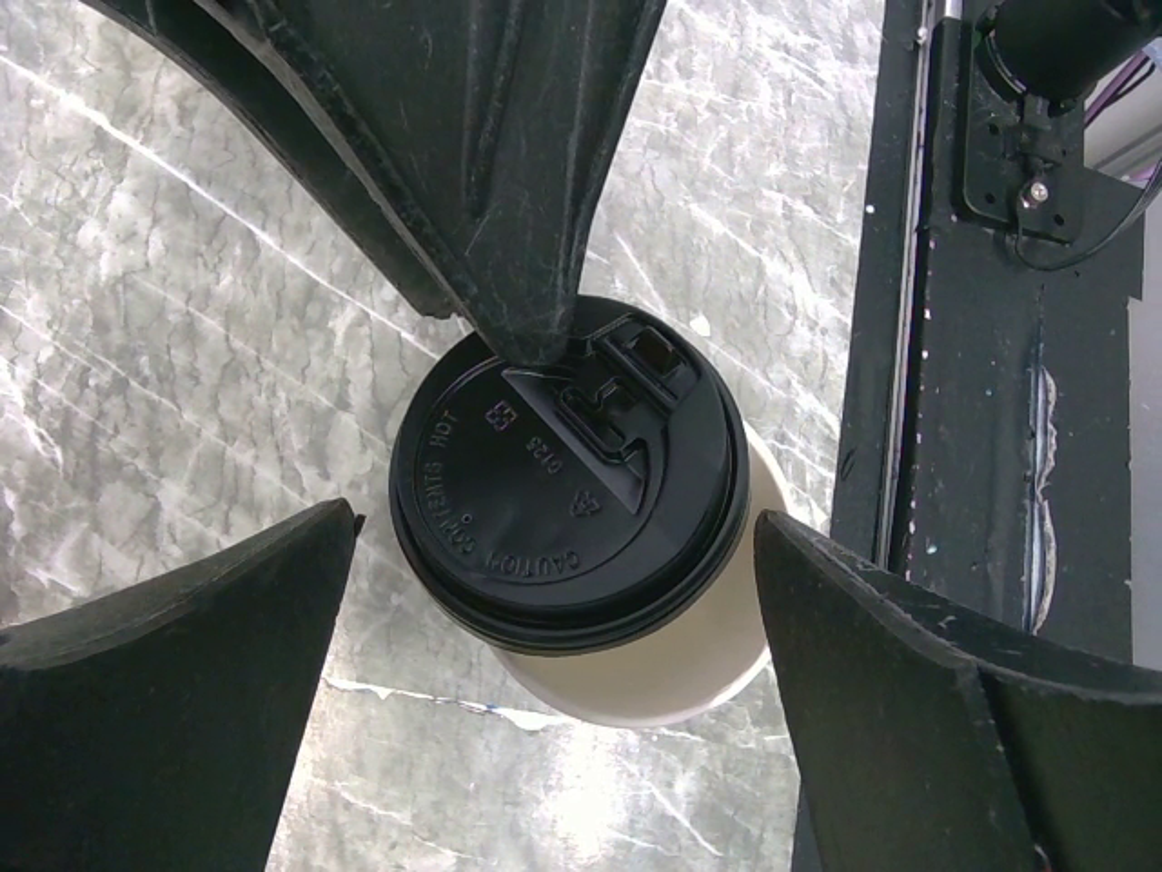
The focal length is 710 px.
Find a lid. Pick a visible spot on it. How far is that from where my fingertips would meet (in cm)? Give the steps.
Where the fingertips would meet: pixel (550, 525), depth ≈ 14.9 cm
Lid: pixel (571, 495), depth ≈ 15.9 cm
Forward = object depth - fingertip depth = 15.9 - 14.9 = 1.0 cm
Right of the fingertips ≈ 0.4 cm
Down from the fingertips ≈ -0.6 cm
Distance = √(forward² + right² + down²) = √(1.0² + 0.4² + (-0.6)²) = 1.2 cm
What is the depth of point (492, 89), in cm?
11.6
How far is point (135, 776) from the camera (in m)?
0.079
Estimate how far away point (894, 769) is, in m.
0.084
